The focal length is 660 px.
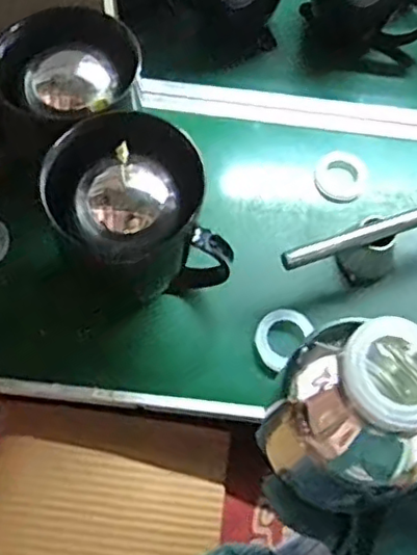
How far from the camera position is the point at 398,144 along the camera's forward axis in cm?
75.2

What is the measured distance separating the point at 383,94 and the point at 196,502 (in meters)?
0.551

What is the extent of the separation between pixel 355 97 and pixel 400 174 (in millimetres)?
188

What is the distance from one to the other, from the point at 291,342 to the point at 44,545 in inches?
11.21

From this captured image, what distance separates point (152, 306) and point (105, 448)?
0.140m

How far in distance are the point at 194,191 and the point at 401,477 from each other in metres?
0.255

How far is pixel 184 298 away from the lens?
2.243 feet

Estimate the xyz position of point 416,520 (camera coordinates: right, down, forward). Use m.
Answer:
(0.129, 0.146, 0.440)

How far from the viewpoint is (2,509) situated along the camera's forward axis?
2.116 ft

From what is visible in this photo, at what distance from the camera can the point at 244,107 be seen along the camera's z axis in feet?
2.499

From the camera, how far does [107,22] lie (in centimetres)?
61.2

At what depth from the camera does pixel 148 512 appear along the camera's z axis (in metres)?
0.664

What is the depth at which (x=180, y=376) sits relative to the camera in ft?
2.157

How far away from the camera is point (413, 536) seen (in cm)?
44.0

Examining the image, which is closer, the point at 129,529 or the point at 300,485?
the point at 300,485

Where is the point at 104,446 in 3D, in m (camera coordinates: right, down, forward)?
(-0.100, 0.157, 0.680)

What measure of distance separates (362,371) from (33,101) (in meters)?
0.390

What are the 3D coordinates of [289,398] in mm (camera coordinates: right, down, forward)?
(50, 71, 423)

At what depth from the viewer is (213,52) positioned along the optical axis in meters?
0.848
